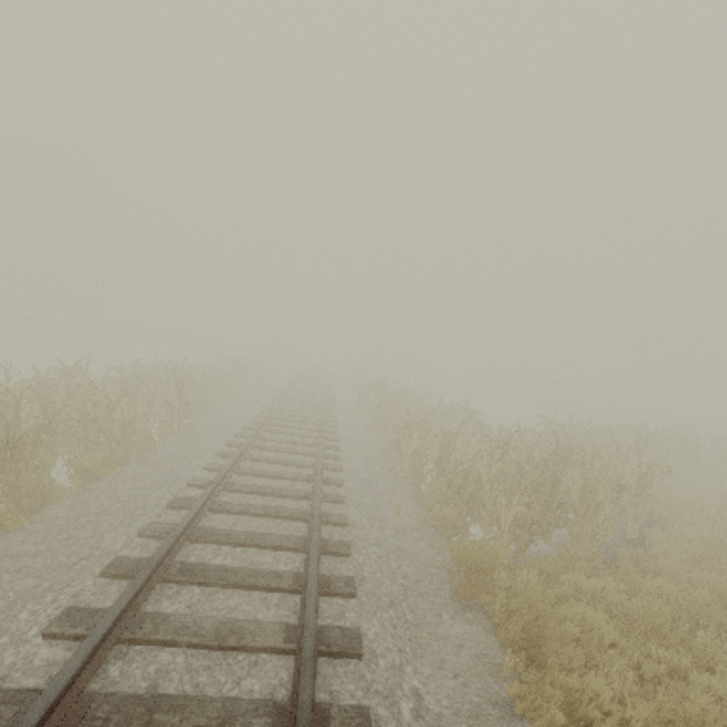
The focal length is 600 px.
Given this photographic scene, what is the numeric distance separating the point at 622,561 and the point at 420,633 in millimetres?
4248

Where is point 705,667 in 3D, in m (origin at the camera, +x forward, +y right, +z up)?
(6.43, 4.06, -3.62)

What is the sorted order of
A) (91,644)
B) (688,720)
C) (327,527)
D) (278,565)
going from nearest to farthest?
1. (91,644)
2. (688,720)
3. (278,565)
4. (327,527)

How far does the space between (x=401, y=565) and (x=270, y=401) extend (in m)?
15.8

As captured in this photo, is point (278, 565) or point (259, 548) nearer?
point (278, 565)

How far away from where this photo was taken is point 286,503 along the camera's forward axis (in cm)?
947

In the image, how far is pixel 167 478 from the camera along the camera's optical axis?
34.0 feet

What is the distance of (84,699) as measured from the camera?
3.98m

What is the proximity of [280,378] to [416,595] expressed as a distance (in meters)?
30.5

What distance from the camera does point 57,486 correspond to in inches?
404

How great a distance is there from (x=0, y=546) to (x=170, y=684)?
3666 mm

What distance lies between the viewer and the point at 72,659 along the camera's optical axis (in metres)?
4.14

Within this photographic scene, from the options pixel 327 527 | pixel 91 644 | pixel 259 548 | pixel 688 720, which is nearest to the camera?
pixel 91 644

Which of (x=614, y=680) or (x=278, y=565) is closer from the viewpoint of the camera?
(x=614, y=680)

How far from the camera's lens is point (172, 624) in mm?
5121

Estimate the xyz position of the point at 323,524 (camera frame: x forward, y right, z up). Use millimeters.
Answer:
(8599, -539, -2346)

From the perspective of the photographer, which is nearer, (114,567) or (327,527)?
(114,567)

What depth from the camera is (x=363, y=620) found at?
568 centimetres
